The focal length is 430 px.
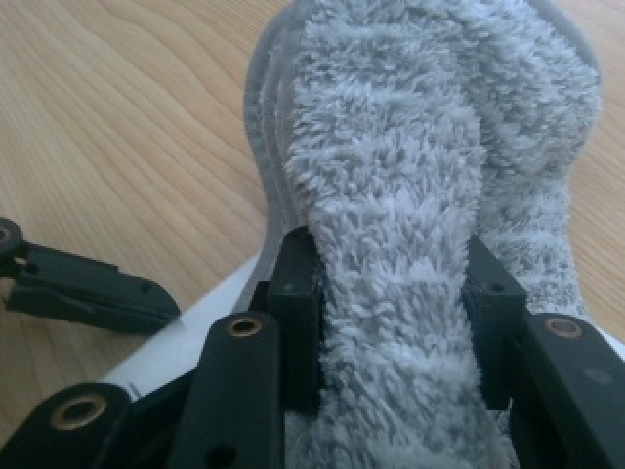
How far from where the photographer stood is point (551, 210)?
0.376 ft

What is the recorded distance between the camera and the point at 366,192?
80 mm

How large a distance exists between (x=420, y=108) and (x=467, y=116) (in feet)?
0.03

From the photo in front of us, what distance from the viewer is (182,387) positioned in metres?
0.07

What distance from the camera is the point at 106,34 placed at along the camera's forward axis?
223mm

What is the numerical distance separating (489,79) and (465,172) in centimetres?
2.3

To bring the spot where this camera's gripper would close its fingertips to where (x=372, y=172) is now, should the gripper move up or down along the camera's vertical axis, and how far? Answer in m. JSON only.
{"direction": "up", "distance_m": 0.018}

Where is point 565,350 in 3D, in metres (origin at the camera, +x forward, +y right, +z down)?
(0.061, 0.038, 0.017)

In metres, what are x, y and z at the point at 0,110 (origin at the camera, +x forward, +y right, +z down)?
(0.199, -0.139, -0.056)

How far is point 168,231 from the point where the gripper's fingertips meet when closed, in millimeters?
82

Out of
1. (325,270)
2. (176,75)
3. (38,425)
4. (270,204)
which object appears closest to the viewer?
(38,425)

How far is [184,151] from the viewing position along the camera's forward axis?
17.6cm

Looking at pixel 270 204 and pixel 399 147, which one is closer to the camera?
pixel 399 147

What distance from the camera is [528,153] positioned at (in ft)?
0.31

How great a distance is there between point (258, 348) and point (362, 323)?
0.02 metres

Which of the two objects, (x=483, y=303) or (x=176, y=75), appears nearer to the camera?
(x=483, y=303)

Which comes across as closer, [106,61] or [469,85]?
[469,85]

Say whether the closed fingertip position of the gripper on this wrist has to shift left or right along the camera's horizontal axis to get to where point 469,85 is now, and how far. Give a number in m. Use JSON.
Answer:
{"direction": "right", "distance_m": 0.017}

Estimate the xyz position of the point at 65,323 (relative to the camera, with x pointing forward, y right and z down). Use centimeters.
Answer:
(14.2, -7.9, 2.9)

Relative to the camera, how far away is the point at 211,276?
0.15 m

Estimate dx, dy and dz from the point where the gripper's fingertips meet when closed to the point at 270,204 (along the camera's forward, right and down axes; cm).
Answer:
(1.2, -2.8, -1.5)

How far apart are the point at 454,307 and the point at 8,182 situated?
0.593ft

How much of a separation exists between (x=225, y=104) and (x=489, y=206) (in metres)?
0.13

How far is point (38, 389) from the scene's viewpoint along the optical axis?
0.13 meters

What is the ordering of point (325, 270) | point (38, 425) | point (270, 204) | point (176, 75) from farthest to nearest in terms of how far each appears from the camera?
1. point (176, 75)
2. point (270, 204)
3. point (325, 270)
4. point (38, 425)

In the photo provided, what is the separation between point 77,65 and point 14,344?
5.44 inches

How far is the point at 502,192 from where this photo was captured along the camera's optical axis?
106mm
